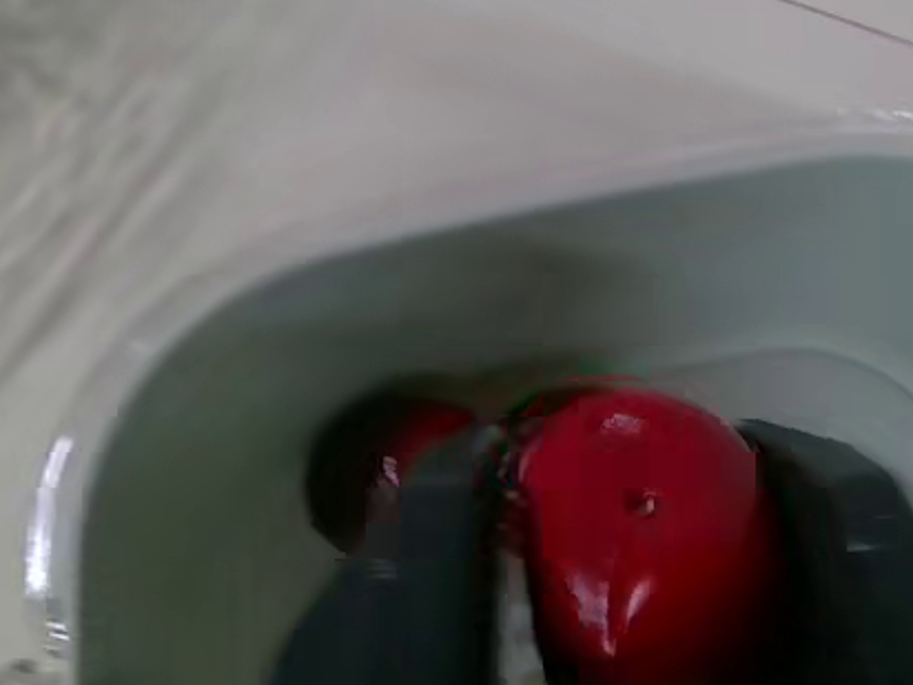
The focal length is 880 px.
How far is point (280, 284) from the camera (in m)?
0.108
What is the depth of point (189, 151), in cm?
22.0
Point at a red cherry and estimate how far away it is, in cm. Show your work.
Position in the image: (648, 542)
Opposite edges: (531, 577), (771, 540)
Apparent size = √((771 − 531)² + (577 − 540)²) = 243 px
Physical size ≈ 2.2 cm
Depth = focal length × physical size / apparent size = 880 × 2.2 / 243 = 8.0 cm
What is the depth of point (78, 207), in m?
0.214
